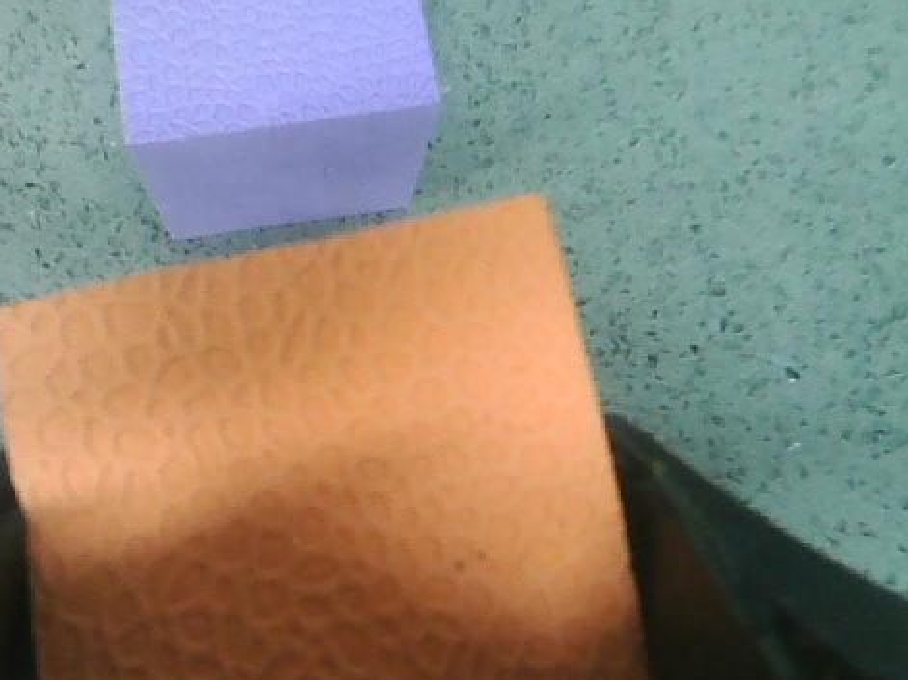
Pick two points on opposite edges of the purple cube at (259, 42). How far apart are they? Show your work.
Real size ≈ 5.8 cm
Opposite edges: (117, 60), (423, 22)
Size in the image = √((423 - 117)² + (60 - 22)²) = 308 px
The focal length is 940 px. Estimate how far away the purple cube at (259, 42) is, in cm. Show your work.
Depth = focal length · real size / size in the image = 940 · 5.8 / 308 = 17.7 cm
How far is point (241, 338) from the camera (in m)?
0.094
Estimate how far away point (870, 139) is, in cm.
23.9
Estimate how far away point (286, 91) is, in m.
0.176
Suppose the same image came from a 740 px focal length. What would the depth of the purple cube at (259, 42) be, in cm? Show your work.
Depth = focal length · real size / size in the image = 740 · 5.8 / 308 = 13.9 cm
